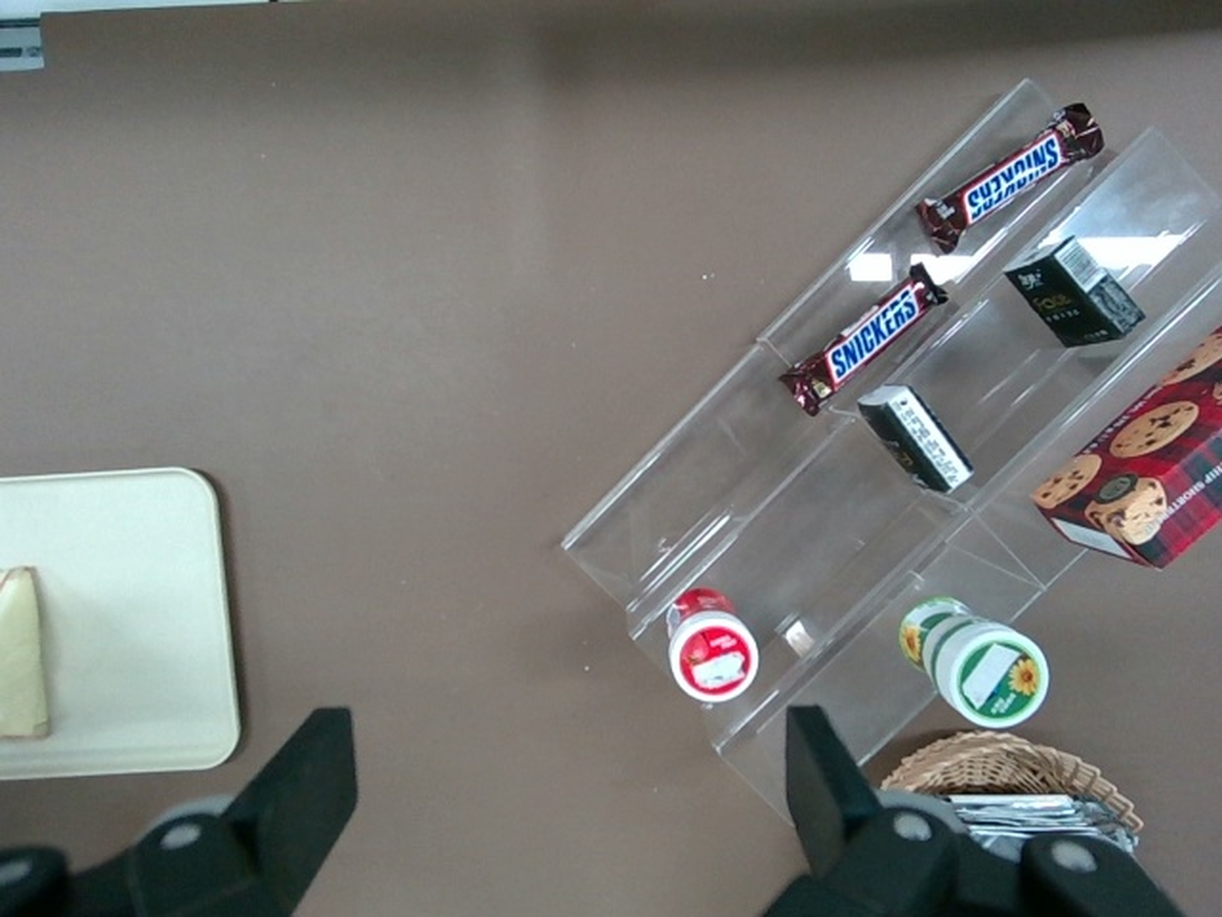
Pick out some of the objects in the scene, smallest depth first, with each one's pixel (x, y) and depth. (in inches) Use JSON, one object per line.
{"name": "white cup green label", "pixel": [997, 681], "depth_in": 15.0}
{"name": "white cup red lid", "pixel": [713, 656], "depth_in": 16.3}
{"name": "chocolate candy bar", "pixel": [898, 417], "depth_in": 17.8}
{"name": "small black box", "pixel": [1064, 287], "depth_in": 18.6}
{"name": "chocolate candy bar", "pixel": [821, 375], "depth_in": 21.0}
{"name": "clear acrylic display rack", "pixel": [821, 545], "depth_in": 24.5}

